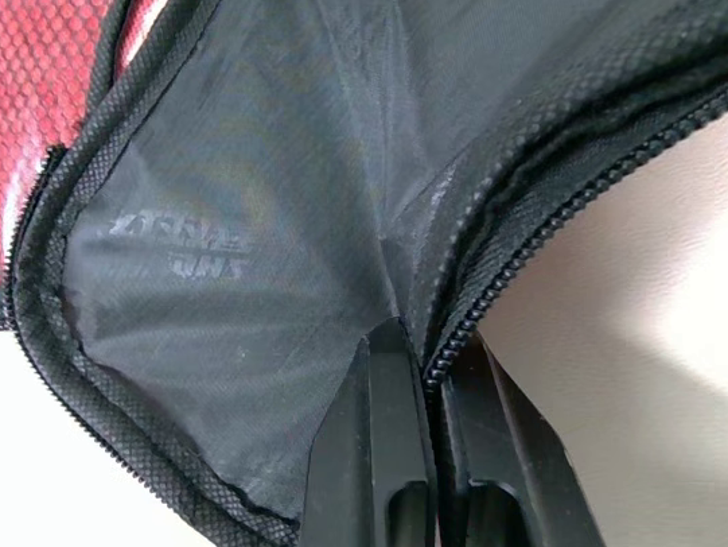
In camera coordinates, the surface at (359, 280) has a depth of 0.106 m.
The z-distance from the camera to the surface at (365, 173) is 0.111 m.
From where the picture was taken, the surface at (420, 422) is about 0.066 m away.
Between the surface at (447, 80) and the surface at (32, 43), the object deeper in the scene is the surface at (32, 43).
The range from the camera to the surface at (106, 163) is 0.137 m.
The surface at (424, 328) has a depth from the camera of 0.075 m.
